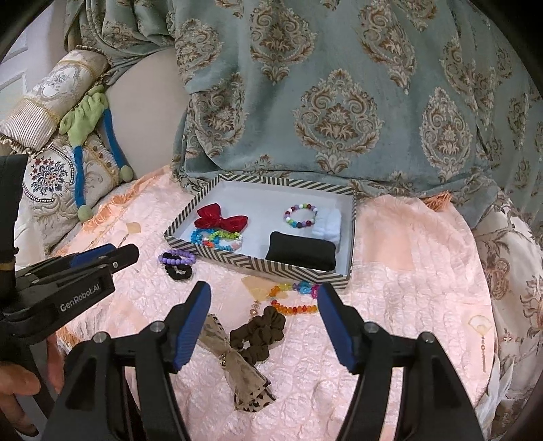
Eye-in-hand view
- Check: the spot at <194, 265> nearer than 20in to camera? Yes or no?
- Yes.
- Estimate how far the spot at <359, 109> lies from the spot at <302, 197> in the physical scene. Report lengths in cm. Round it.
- ~25cm
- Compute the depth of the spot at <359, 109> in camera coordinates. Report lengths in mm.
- Roughly 376mm.
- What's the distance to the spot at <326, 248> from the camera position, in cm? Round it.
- It's roughly 30cm from the lens.
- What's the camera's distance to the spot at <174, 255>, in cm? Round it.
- About 34cm from the camera.
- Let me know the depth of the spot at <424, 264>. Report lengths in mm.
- That's 278mm.
